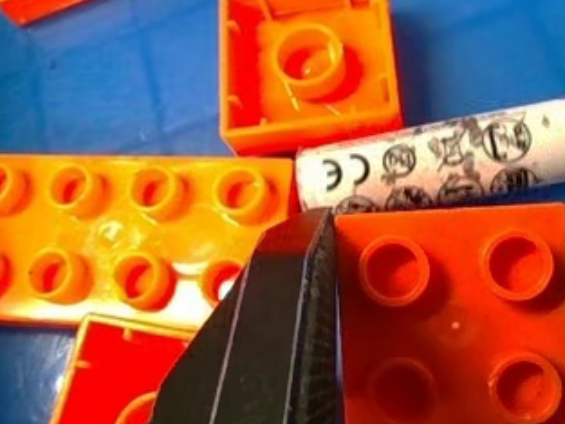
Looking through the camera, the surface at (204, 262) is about 12.4 centimetres away.
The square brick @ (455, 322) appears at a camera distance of 10.0 centimetres.
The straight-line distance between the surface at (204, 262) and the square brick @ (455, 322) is 4.5 centimetres.
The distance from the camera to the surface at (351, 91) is 13.1 centimetres.
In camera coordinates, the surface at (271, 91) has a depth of 13.5 centimetres.
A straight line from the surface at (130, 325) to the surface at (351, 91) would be 5.7 centimetres long.
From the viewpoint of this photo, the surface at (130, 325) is 12.0 centimetres away.
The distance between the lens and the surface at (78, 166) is 13.3 centimetres.
